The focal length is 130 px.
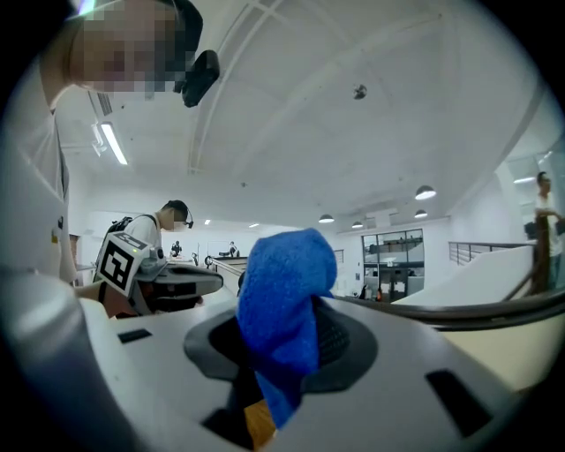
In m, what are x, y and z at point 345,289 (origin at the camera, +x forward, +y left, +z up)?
(6.494, -3.394, -3.384)

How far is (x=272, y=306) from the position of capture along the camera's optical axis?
0.245 feet

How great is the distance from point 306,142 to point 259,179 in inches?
76.67

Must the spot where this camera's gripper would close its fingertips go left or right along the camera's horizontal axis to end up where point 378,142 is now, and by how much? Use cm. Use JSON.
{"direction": "right", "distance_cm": 212.0}

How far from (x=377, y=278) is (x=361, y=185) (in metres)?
4.781

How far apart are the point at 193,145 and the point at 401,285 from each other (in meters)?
8.961

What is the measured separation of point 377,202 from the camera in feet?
15.550

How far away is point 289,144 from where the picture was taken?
2705mm

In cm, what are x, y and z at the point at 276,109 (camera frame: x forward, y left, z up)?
(188.9, 11.1, 206.6)

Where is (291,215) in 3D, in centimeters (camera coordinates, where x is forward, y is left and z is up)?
(501.6, -32.7, 41.8)

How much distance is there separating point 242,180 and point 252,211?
3.474ft

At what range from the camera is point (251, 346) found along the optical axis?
2.69 inches

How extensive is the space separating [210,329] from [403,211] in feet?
21.356

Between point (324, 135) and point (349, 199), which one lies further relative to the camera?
point (349, 199)

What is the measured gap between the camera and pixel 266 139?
2558mm

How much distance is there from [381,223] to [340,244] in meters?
2.598

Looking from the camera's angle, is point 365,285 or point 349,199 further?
point 365,285

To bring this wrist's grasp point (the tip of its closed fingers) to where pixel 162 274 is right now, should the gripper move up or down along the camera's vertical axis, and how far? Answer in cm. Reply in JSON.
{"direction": "down", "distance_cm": 2.2}

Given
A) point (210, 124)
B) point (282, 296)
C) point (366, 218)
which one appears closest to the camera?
point (282, 296)

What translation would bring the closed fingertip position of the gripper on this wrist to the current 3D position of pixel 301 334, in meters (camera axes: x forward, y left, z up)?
(-0.031, -0.019, -0.020)

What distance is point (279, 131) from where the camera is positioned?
2384 millimetres

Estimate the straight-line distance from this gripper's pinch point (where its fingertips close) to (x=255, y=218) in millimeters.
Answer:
4419

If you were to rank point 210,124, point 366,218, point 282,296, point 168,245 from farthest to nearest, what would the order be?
point 366,218 > point 168,245 > point 210,124 > point 282,296

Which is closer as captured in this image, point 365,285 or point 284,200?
point 284,200

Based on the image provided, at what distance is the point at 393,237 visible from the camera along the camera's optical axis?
5218mm

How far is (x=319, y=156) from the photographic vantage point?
3035 millimetres

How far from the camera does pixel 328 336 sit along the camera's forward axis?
68 mm
